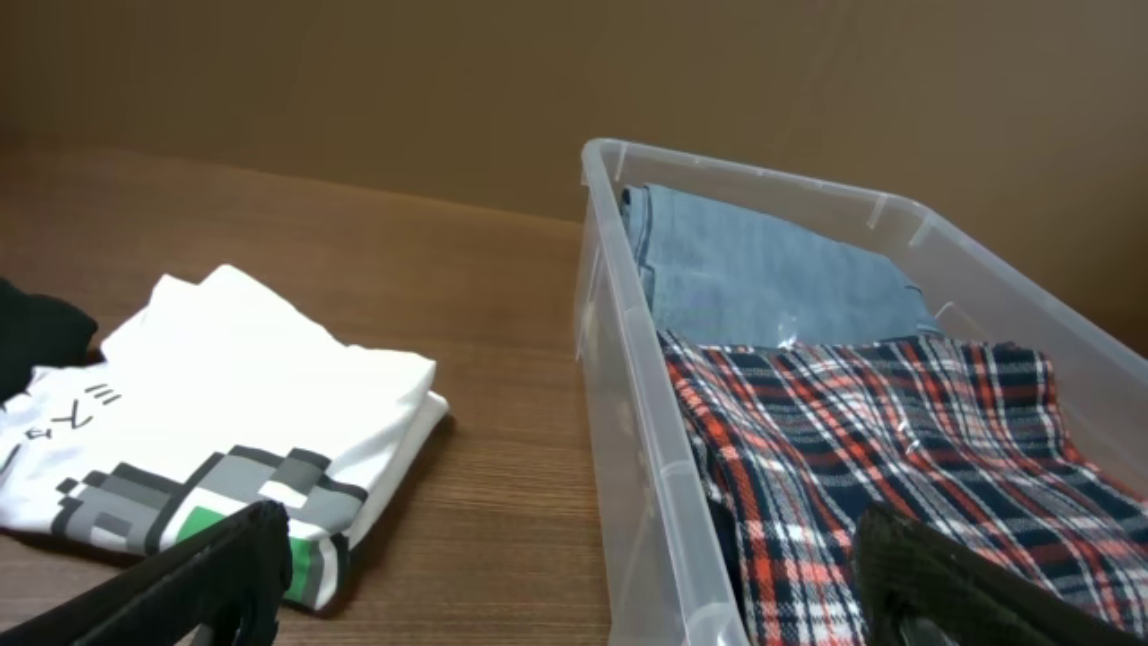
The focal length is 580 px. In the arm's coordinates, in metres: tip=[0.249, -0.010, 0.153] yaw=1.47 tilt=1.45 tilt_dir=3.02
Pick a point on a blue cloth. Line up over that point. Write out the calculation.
Blue cloth: at (750, 284)
Going straight down, the gripper lands: below the picture
Error right in the picture ≈ 0.131 m
Error up in the picture ≈ 0.268 m
Picture right, in the arm's axes = (cos(yaw), sin(yaw)) = (cos(1.47), sin(1.47)) = (0.101, 0.995)
Picture up, in the arm's axes = (-sin(yaw), cos(yaw)) = (-0.995, 0.101)
Move = error right × picture right + error up × picture up = 0.131 × (0.101, 0.995) + 0.268 × (-0.995, 0.101) = (-0.253, 0.157) m
Goal = tip + move = (0.249, -0.010) + (-0.253, 0.157) = (-0.004, 0.147) m
Distance to move = √((-0.253)² + 0.157²) = 0.298 m
Lined up already (within 0.02 m)? 0.298 ≥ 0.02, so no
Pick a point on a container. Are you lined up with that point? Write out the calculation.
Container: at (890, 234)
Going straight down, the gripper lands: below the picture
Error right in the picture ≈ 0.263 m
Error up in the picture ≈ 0.358 m
Picture right, in the arm's axes = (cos(yaw), sin(yaw)) = (cos(1.47), sin(1.47)) = (0.101, 0.995)
Picture up, in the arm's axes = (-sin(yaw), cos(yaw)) = (-0.995, 0.101)
Move = error right × picture right + error up × picture up = 0.263 × (0.101, 0.995) + 0.358 × (-0.995, 0.101) = (-0.330, 0.298) m
Goal = tip + move = (0.249, -0.010) + (-0.330, 0.298) = (-0.081, 0.288) m
Distance to move = √((-0.330)² + 0.298²) = 0.445 m
Lined up (within 0.02 m)? 0.445 ≥ 0.02, so no
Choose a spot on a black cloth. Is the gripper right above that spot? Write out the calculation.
Black cloth: at (45, 325)
Going straight down, the gripper lands: below the picture
Error right in the picture ≈ -0.252 m
Error up in the picture ≈ 0.189 m
Picture right, in the arm's axes = (cos(yaw), sin(yaw)) = (cos(1.47), sin(1.47)) = (0.101, 0.995)
Picture up, in the arm's axes = (-sin(yaw), cos(yaw)) = (-0.995, 0.101)
Move = error right × picture right + error up × picture up = -0.252 × (0.101, 0.995) + 0.189 × (-0.995, 0.101) = (-0.214, -0.232) m
Goal = tip + move = (0.249, -0.010) + (-0.214, -0.232) = (0.035, -0.242) m
Distance to move = √((-0.214)² + (-0.232)²) = 0.316 m
Lined up (within 0.02 m)? 0.316 ≥ 0.02, so no
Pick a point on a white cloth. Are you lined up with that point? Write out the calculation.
White cloth: at (237, 411)
Going straight down, the gripper lands: below the picture
Error right in the picture ≈ -0.135 m
Error up in the picture ≈ 0.146 m
Picture right, in the arm's axes = (cos(yaw), sin(yaw)) = (cos(1.47), sin(1.47)) = (0.101, 0.995)
Picture up, in the arm's axes = (-sin(yaw), cos(yaw)) = (-0.995, 0.101)
Move = error right × picture right + error up × picture up = -0.135 × (0.101, 0.995) + 0.146 × (-0.995, 0.101) = (-0.159, -0.120) m
Goal = tip + move = (0.249, -0.010) + (-0.159, -0.120) = (0.090, -0.130) m
Distance to move = √((-0.159)² + (-0.120)²) = 0.199 m
Lined up (within 0.02 m)? 0.199 ≥ 0.02, so no
